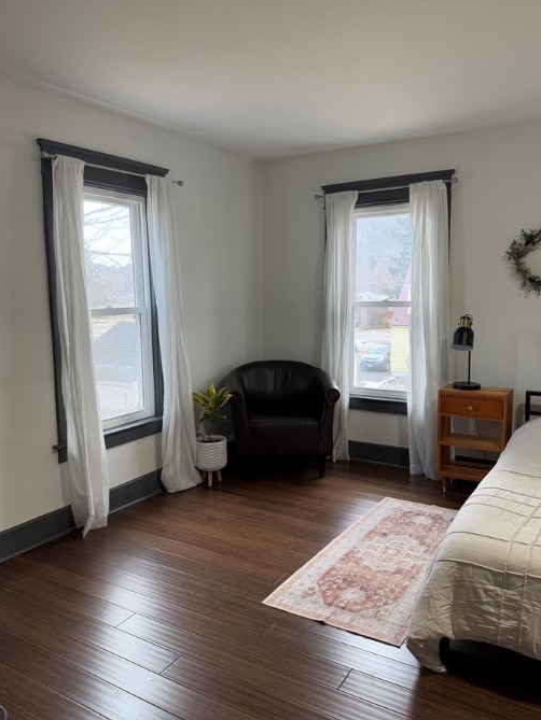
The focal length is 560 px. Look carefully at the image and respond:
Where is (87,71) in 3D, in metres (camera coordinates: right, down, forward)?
(-0.97, -1.54, 2.97)

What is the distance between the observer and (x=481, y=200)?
431 centimetres

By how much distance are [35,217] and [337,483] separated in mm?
2824

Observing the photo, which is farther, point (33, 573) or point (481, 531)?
point (33, 573)

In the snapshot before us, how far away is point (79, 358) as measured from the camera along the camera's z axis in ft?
11.2

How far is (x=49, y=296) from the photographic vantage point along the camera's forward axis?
3.35m

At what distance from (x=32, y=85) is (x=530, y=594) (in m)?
3.48

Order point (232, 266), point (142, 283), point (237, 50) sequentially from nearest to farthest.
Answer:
point (237, 50), point (142, 283), point (232, 266)

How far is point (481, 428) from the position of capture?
439 cm

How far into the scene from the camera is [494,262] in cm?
430

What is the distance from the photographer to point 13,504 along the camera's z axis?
10.5ft

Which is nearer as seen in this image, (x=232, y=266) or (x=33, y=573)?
(x=33, y=573)

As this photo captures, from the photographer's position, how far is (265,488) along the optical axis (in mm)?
4310

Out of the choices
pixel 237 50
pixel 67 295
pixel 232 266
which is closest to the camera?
pixel 237 50

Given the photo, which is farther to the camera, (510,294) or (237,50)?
(510,294)

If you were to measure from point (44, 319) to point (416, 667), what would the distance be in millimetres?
2646

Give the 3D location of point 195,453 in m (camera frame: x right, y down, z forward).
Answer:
(-0.58, 0.73, 4.35)

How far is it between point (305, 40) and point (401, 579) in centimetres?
269

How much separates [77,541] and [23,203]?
6.62 feet

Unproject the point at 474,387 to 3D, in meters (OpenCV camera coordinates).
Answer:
(1.49, 0.20, 4.15)

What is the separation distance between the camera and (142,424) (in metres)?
4.05

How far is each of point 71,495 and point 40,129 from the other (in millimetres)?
2220

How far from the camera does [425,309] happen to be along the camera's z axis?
4.44 m
